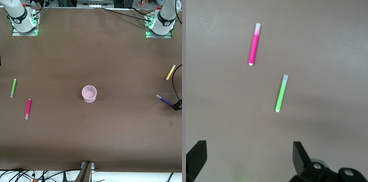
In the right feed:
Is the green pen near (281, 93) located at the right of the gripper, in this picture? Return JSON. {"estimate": true}
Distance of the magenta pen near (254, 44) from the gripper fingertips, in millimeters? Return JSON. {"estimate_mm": 378}
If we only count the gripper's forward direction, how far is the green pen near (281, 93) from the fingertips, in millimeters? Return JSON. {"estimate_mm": 343}
